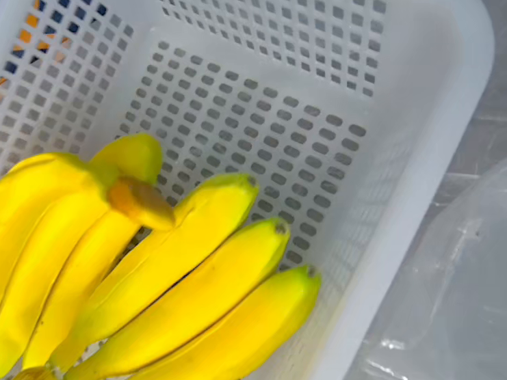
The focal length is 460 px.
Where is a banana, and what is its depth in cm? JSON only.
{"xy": [226, 276], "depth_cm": 25.2}
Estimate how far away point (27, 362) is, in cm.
30.9
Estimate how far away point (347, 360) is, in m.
0.19
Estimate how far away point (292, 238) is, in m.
0.30
